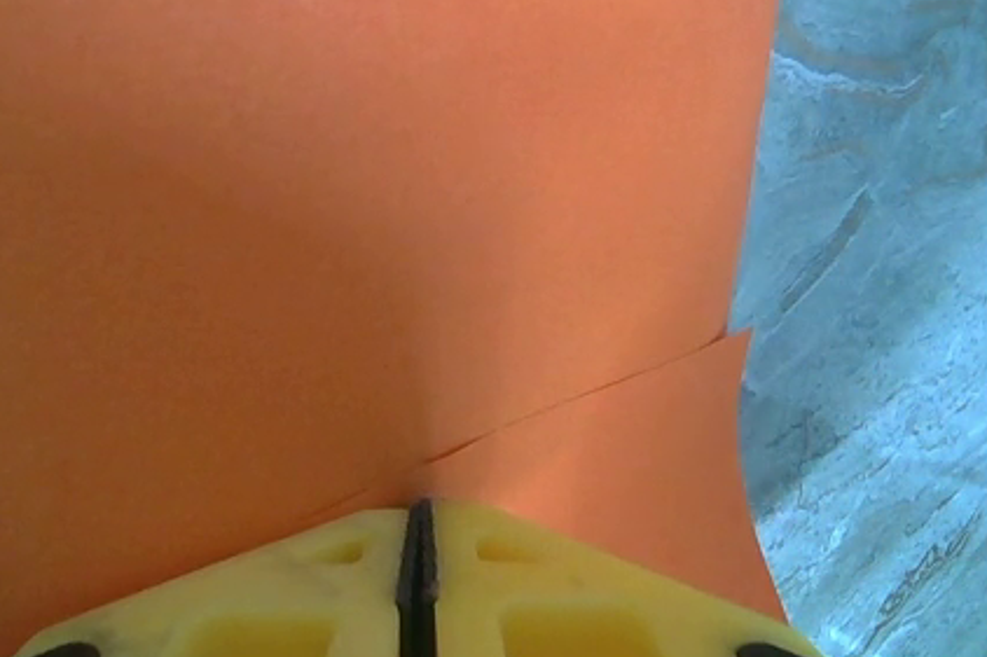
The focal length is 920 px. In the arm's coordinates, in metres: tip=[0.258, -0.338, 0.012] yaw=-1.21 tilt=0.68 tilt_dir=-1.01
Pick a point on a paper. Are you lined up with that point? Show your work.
Paper: at (206, 66)
Where the gripper would land, going straight down: (407, 546)
Gap right in the picture ≈ -0.020 m
Gap up in the picture ≈ 0.051 m
Picture right, in the arm's axes = (cos(yaw), sin(yaw)) = (cos(-1.21), sin(-1.21)) = (0.353, -0.936)
Picture up, in the arm's axes = (-sin(yaw), cos(yaw)) = (0.936, 0.353)
Move = gap right × picture right + gap up × picture up = -0.020 × (0.353, -0.936) + 0.051 × (0.936, 0.353) = (0.041, 0.037) m
Target = tip + move = (0.258, -0.338) + (0.041, 0.037) = (0.299, -0.301) m
Length of the move = √(0.041² + 0.037²) = 0.055 m
Lined up (within 0.02 m)? 0.055 ≥ 0.02, so no
